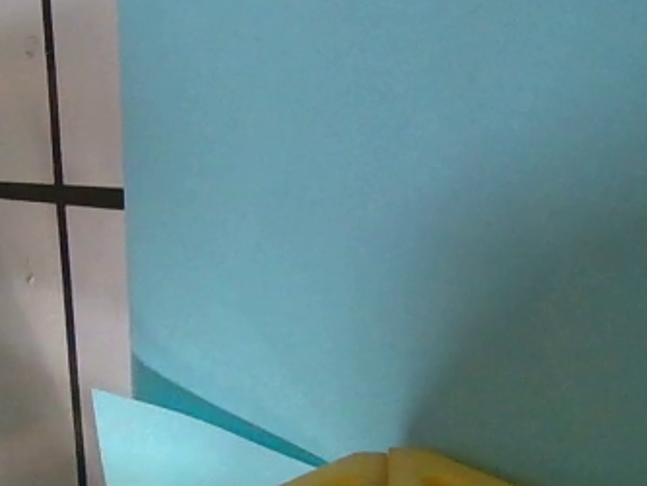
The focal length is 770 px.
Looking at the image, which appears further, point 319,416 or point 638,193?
point 319,416

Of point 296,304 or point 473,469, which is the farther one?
point 296,304

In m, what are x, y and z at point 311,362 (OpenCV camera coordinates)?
(-0.001, 0.016, 0.107)

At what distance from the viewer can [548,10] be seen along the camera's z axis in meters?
0.074

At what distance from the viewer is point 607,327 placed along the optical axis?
0.243 ft

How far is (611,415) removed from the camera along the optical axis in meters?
0.075

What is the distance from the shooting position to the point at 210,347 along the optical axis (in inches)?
4.89

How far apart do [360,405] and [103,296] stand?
0.067m

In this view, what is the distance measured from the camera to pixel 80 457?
0.164m

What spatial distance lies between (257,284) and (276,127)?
23mm

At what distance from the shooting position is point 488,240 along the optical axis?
0.083 metres

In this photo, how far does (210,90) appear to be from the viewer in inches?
4.55

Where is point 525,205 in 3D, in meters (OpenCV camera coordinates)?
(0.021, -0.004, 0.079)

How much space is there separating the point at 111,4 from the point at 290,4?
1.84 inches

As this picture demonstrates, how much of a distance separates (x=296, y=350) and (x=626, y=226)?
53 millimetres

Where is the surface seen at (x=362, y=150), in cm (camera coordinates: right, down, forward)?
(0.5, -1.1, 9.5)

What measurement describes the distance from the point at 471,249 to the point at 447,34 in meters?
0.024

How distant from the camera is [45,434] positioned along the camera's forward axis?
176mm

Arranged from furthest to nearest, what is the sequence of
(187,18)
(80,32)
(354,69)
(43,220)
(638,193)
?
1. (43,220)
2. (80,32)
3. (187,18)
4. (354,69)
5. (638,193)

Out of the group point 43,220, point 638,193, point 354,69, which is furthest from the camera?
point 43,220

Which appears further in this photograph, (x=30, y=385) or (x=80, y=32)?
(x=30, y=385)

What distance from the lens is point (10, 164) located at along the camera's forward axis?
172 mm

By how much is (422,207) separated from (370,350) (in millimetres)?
21
